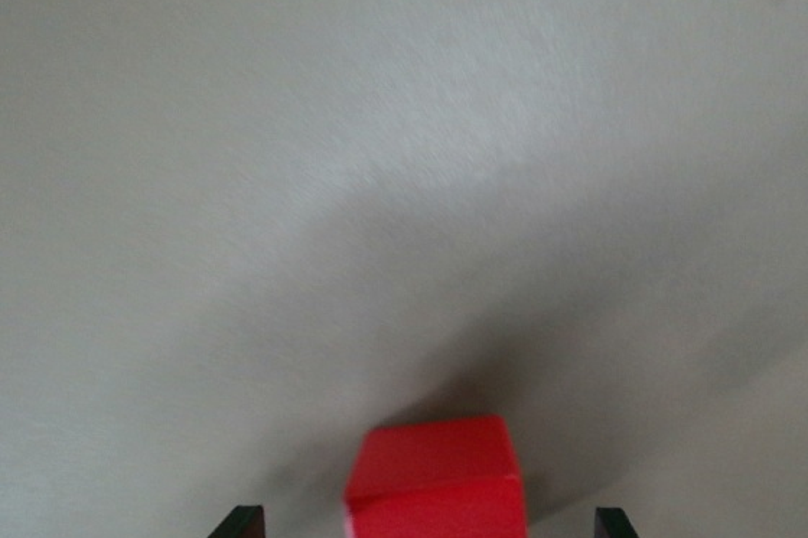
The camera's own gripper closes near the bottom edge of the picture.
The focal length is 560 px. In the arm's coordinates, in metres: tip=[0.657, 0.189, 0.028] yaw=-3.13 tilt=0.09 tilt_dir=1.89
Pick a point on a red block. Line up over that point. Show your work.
Red block: at (435, 491)
Where the gripper would land: (431, 520)
Gap right in the image ≈ 0.001 m
Gap up in the image ≈ 0.015 m
Image right, in the arm's axes = (cos(yaw), sin(yaw)) = (cos(-3.13), sin(-3.13)) = (-1.000, -0.012)
Image up, in the arm's axes = (-sin(yaw), cos(yaw)) = (0.012, -1.000)
Move = gap right * image right + gap up * image up = 0.001 * (-1.000, -0.012) + 0.015 * (0.012, -1.000) = (-0.001, -0.015) m
New position = tip + move = (0.657, 0.189) + (-0.001, -0.015) = (0.656, 0.174) m
Distance to move = sqrt((-0.001)^2 + (-0.015)^2) = 0.015 m
Lined up before the move (within 0.02 m)? 0.015 < 0.02, so yes
